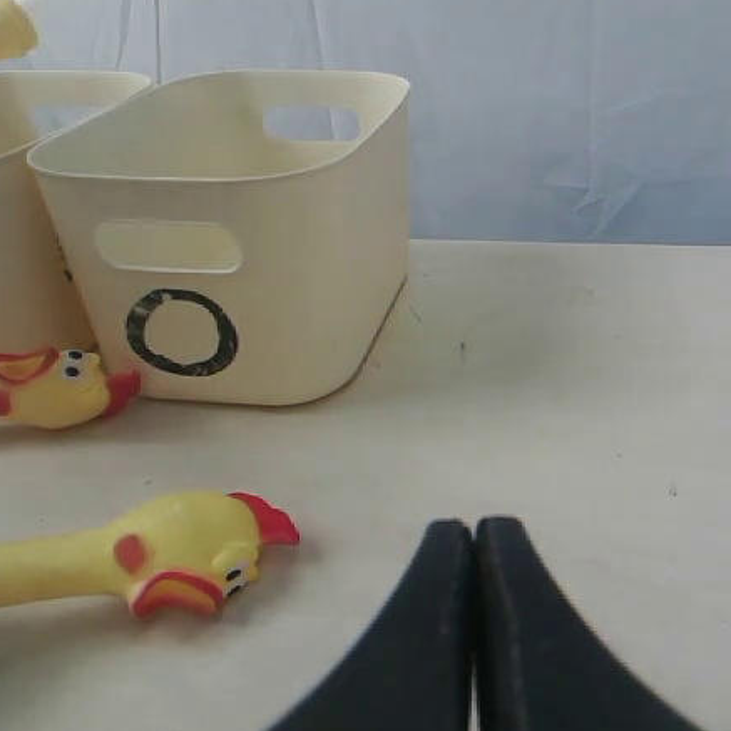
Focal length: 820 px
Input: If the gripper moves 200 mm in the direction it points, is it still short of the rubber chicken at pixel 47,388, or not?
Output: yes
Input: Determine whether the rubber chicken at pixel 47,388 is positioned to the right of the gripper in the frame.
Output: no
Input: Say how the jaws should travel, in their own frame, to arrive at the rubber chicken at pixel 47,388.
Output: left 225 mm, down 100 mm and forward 314 mm
